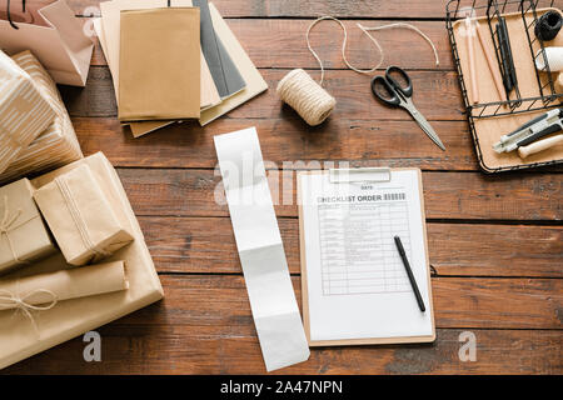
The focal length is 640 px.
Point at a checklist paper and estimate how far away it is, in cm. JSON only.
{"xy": [262, 250], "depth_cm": 114.2}
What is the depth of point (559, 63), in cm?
116.4
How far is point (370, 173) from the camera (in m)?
1.169
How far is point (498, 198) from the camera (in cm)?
116.7
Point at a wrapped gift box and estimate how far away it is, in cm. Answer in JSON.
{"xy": [81, 216], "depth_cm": 102.3}
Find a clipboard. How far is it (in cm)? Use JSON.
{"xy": [362, 179], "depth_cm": 116.7}
